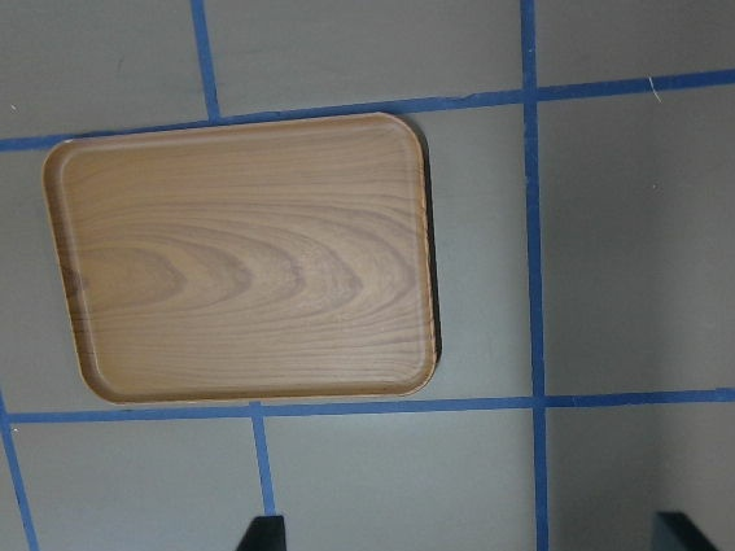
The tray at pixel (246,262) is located 14.6 inches from the end effector's fingertips.
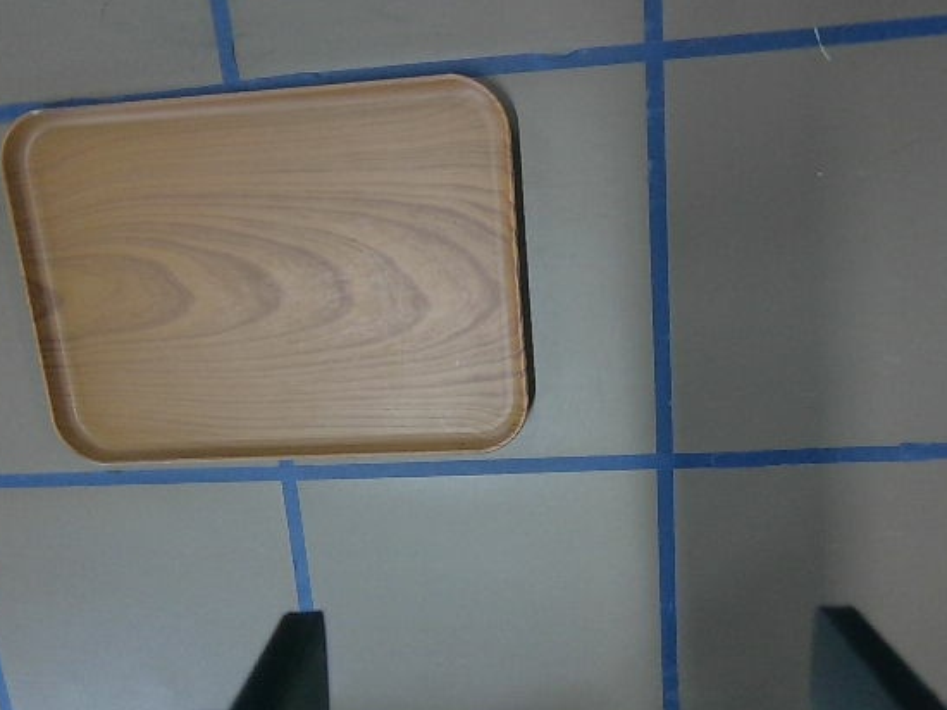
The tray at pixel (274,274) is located 14.5 inches from the end effector's fingertips.
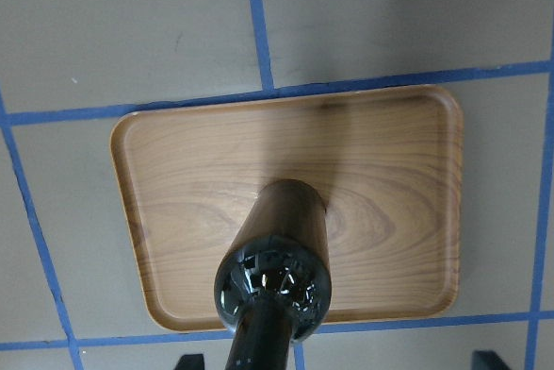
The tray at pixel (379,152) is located 10.2 inches from the end effector's fingertips.
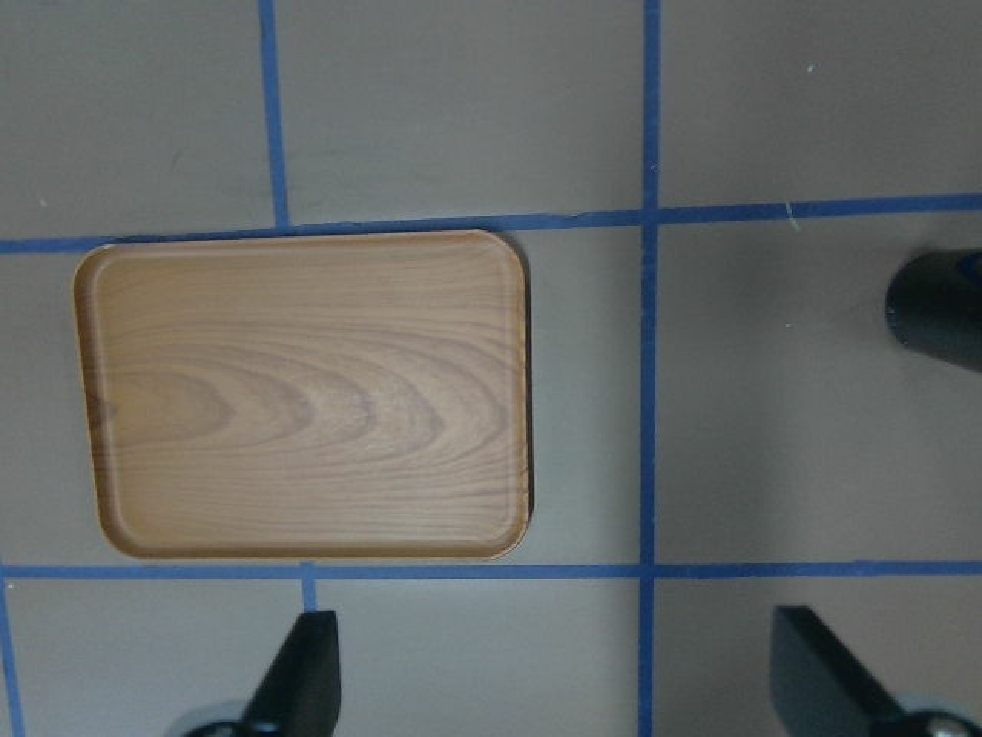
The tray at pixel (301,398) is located 14.3 inches from the end effector's fingertips.
